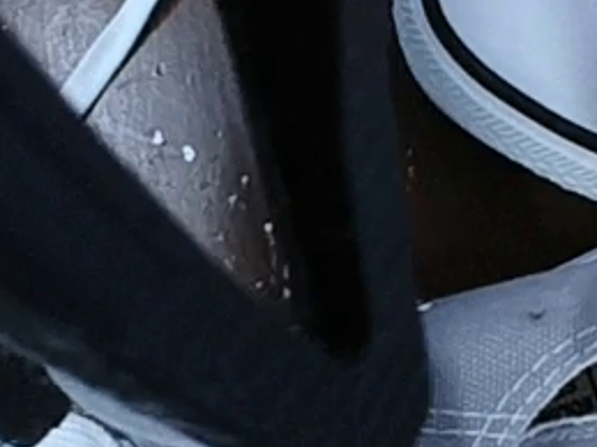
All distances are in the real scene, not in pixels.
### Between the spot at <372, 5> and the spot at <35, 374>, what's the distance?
About 8.2 centimetres.

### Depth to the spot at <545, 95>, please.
About 14.6 centimetres.

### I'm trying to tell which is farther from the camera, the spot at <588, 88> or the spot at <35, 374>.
The spot at <588, 88>.

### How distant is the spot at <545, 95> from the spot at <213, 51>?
About 9.3 centimetres.

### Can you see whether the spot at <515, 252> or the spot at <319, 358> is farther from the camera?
The spot at <515, 252>.

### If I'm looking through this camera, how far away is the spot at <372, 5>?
About 6.7 centimetres.

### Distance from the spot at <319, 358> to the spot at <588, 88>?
About 10.0 centimetres.

